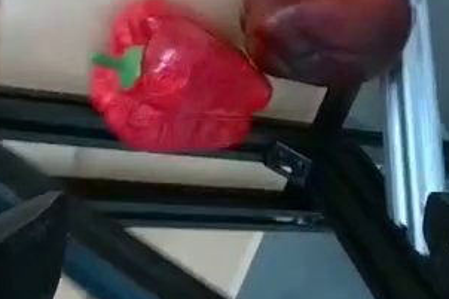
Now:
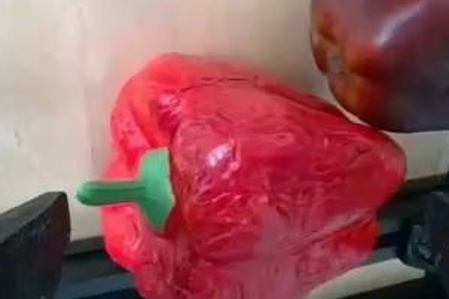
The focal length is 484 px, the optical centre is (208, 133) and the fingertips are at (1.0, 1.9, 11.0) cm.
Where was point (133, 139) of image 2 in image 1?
[124, 38]
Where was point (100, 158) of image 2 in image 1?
[101, 44]
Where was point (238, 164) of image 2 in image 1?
[177, 60]
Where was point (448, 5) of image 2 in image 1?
[306, 12]
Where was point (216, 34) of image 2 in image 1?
out of view
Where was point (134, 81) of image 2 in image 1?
[135, 4]
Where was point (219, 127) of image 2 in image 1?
[173, 40]
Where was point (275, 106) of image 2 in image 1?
[205, 38]
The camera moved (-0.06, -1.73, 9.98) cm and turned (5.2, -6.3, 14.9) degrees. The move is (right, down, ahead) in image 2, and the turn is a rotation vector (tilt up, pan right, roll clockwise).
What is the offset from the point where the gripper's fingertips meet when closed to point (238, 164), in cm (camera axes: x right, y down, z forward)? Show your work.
Same point in image 1: (177, 60)
Lens distortion: small
Without the rotation = (177, 60) rotated by (-5.2, 6.3, -14.9) degrees = (218, 108)
Shift in y = 108 - 164 = -56 px
Pixels from centre = 108 - 133 = -25 px
Depth = (focal length · move down - pixels from centre · move ahead) / shift = (484 · (-1.73) - (-25) · 9.98) / (-56) = (-837.32 - (-249.5)) / (-56) = -587.82 / (-56) = 10.5 cm
Right of the camera = (x - centre x) · depth / focal length = (238 - 208) · 10.5 / 484 = 0.7 cm
Down from the camera = (y - centre y) · depth / focal length = (164 - 133) · 10.5 / 484 = 0.7 cm
From the fingertips = (right, down, depth) - fingertips = (0.7, 0.7, 10.5) - (1.0, 1.9, 11.0) = (-0.3, -1.2, -0.5) cm
Would the fingertips close on that exact spot? maybe
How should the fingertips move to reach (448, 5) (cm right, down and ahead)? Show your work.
Same point in image 1: (306, 12)
Lens distortion: small
Without the rotation = (306, 12) rotated by (-5.2, 6.3, -14.9) degrees = (330, 27)
Shift in x = 330 - 448 = -118 px
Pixels from centre = 330 - 208 = 122 px
Depth = (focal length · move right - pixels from centre · move ahead) / shift = (484 · (-0.06) - 122 · 9.98) / (-118) = (-29.04 - 1217.56) / (-118) = -1246.6 / (-118) = 10.6 cm
Right of the camera = (x - centre x) · depth / focal length = (448 - 208) · 10.6 / 484 = 5.3 cm
Down from the camera = (y - centre y) · depth / focal length = (5 - 133) · 10.6 / 484 = -2.8 cm
From the fingertips = (right, down, depth) - fingertips = (5.3, -2.8, 10.6) - (1.0, 1.9, 11.0) = (4.3, -4.7, -0.4) cm
Would the fingertips close on that exact spot? no
